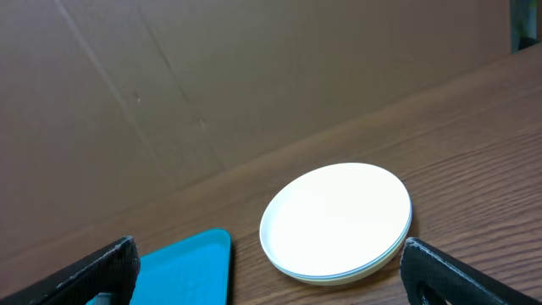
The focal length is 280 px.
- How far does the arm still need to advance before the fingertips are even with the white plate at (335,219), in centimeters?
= 20.9
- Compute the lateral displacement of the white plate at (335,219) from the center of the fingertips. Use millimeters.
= 84 right
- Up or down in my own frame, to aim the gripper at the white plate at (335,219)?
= down
